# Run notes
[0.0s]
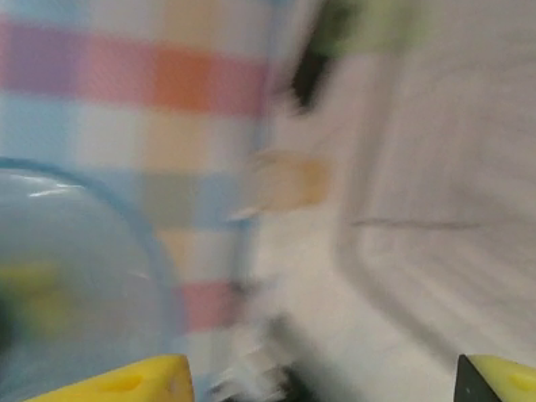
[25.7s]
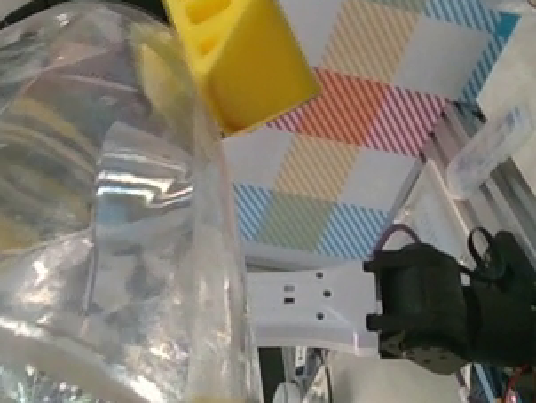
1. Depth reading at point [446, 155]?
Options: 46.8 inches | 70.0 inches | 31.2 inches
31.2 inches
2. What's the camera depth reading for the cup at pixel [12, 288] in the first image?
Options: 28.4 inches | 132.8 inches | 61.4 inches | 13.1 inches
28.4 inches
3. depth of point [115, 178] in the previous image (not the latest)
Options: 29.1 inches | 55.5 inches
29.1 inches
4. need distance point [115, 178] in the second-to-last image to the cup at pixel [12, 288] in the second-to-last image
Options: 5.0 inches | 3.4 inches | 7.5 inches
7.5 inches
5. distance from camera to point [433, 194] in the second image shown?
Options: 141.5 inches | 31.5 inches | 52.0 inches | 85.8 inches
31.5 inches
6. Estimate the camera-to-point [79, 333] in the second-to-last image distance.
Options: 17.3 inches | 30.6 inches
30.6 inches
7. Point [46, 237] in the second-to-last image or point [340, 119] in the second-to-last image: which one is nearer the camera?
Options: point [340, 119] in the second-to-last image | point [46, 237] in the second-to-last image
point [340, 119] in the second-to-last image
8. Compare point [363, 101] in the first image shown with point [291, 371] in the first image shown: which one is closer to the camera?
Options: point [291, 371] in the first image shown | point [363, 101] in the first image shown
point [363, 101] in the first image shown
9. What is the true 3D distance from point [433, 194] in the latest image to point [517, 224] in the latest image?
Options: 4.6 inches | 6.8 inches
6.8 inches
